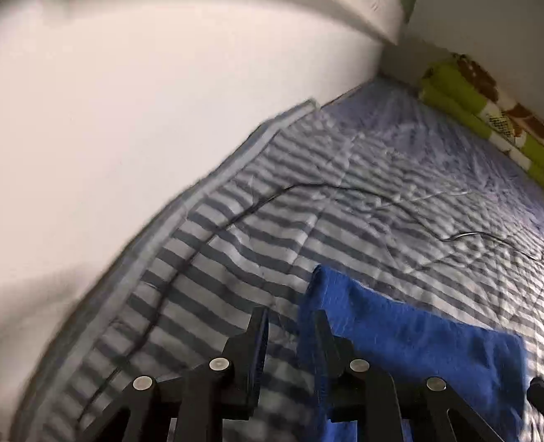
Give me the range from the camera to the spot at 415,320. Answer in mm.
155 millimetres.
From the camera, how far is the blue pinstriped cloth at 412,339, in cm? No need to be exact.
15 centimetres.
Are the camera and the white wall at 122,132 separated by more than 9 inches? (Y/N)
N.
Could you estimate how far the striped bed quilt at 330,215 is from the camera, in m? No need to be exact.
0.25 metres.
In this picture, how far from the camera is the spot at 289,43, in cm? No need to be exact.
24 centimetres.
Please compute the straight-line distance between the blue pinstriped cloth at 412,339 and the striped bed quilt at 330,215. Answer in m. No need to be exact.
0.14 metres.
